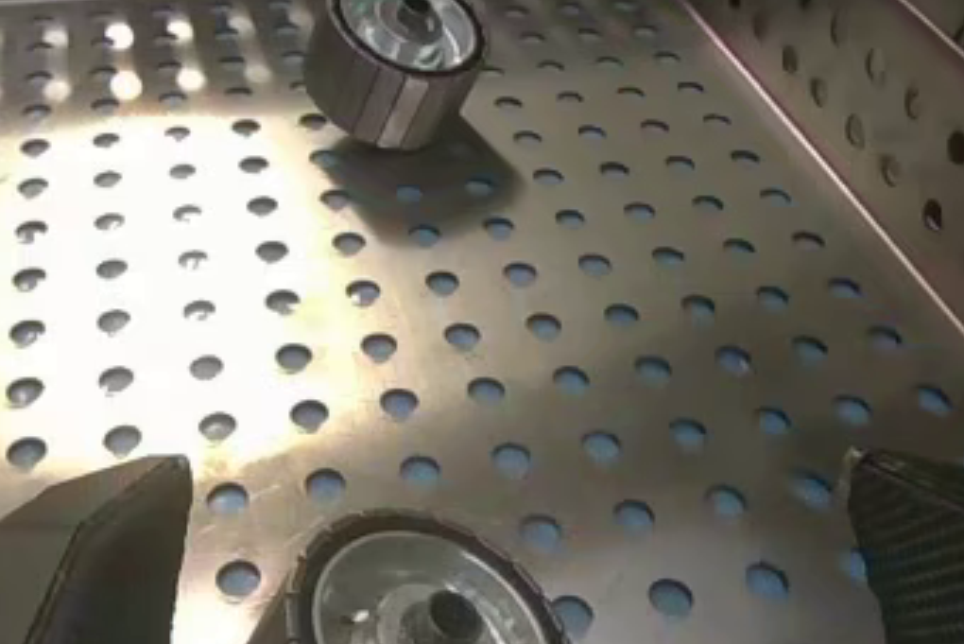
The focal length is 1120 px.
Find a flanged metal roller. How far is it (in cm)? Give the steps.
Position in the image: (401, 41)
Endpoints: (316, 31), (472, 83)
Apparent size = √((472 - 316)² + (83 - 31)²) = 164 px
Real size ≈ 3.3 cm
Distance from the camera = focal length · real size / apparent size = 1120 · 3.3 / 164 = 22.5 cm
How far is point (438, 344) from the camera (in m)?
0.196
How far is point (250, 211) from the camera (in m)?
0.222
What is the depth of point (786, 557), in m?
0.165
